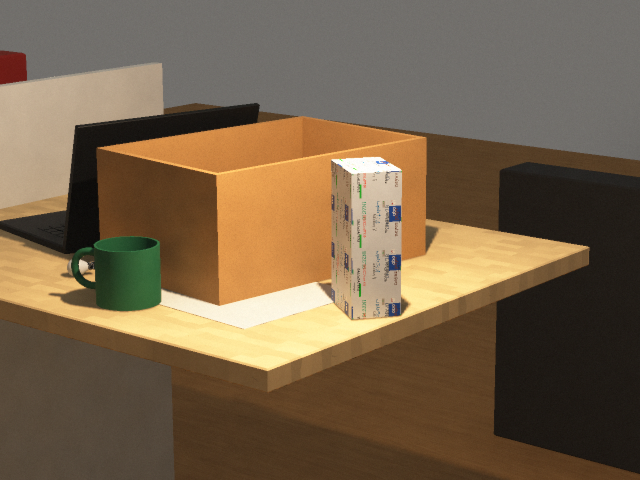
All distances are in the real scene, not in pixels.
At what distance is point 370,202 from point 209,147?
431 millimetres

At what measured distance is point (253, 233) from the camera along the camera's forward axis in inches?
78.79

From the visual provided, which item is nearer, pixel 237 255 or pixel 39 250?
pixel 237 255

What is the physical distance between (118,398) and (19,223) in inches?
21.31

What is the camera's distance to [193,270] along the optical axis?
6.598ft

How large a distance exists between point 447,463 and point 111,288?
63.04 inches

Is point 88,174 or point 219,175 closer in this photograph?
point 219,175

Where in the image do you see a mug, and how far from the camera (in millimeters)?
(123, 272), 1952 millimeters

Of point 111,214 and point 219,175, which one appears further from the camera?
point 111,214

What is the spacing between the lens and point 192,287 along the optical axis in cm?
201.9

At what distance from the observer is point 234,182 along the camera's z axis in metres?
1.964

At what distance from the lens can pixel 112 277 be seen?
1956 mm

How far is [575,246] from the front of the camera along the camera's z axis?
2.278m

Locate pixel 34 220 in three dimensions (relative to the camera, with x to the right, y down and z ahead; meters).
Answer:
(-0.441, -0.030, 2.407)

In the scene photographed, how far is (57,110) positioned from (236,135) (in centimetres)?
45.7

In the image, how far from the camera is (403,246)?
219.9 centimetres

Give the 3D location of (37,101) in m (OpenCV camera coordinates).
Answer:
(-0.466, -0.228, 2.569)

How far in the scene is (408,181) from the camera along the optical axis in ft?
7.160
